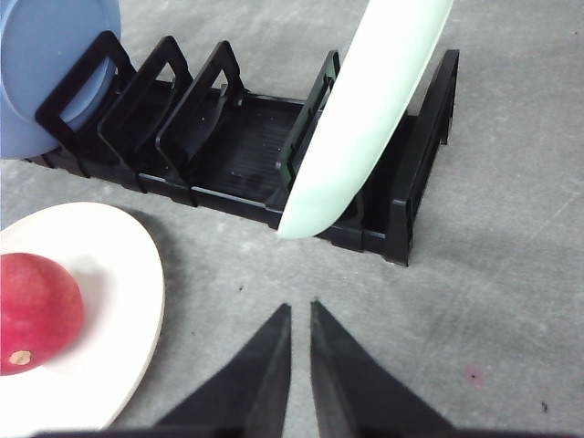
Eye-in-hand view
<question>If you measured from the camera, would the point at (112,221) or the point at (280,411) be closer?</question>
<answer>The point at (280,411)</answer>
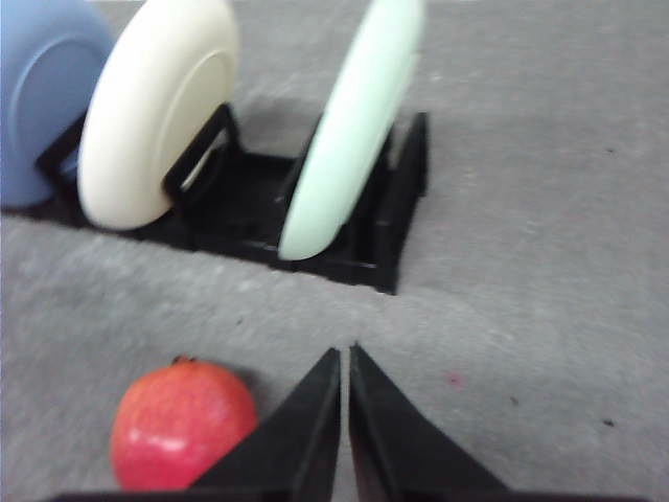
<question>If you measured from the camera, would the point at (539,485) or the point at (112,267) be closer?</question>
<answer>The point at (539,485)</answer>
